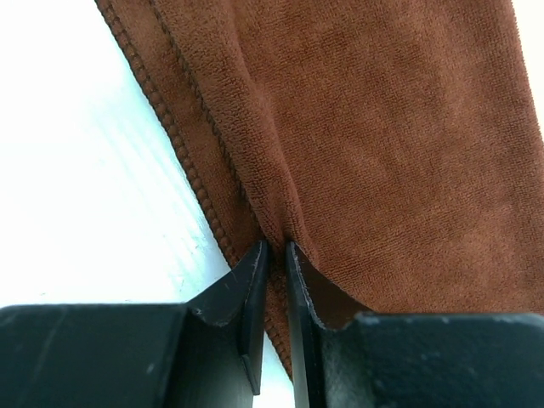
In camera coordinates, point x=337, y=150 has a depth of one hundred forty-one millimetres.
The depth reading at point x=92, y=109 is one hundred thirty millimetres.
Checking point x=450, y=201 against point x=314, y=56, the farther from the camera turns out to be point x=450, y=201.
